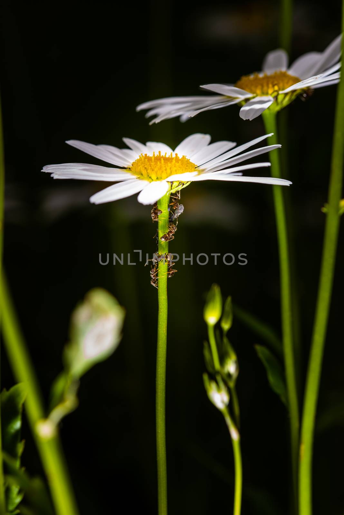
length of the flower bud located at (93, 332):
0.015 m
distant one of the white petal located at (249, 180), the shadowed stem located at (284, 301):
the shadowed stem
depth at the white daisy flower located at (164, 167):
0.141 m
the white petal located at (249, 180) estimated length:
0.016 m
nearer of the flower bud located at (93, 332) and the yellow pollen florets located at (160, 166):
the flower bud
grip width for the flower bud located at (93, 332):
0.008 m
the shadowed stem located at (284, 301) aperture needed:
0.002 m
